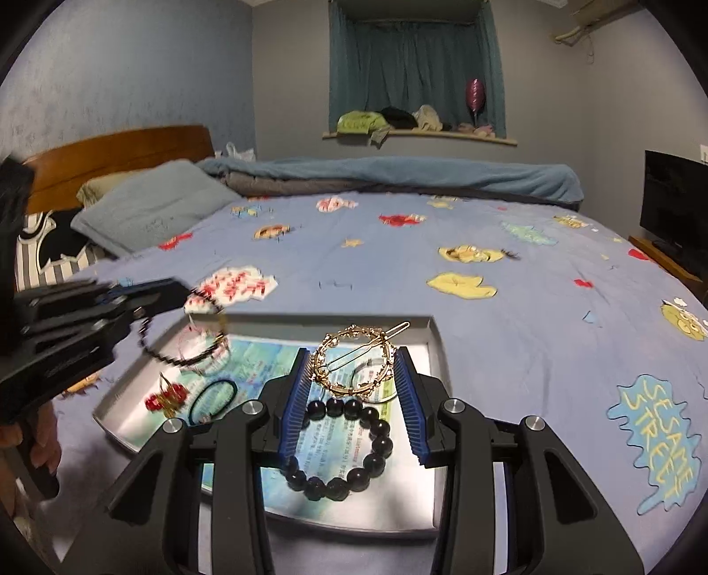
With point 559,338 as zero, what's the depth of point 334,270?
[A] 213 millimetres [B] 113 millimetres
[A]
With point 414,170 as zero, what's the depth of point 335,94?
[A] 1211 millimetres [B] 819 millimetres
[B]
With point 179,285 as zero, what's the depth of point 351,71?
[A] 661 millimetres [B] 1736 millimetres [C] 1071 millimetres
[B]
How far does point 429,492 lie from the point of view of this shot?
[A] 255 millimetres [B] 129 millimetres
[B]
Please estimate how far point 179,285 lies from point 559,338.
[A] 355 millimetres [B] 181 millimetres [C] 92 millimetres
[A]
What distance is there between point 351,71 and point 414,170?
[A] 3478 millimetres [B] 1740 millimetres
[B]
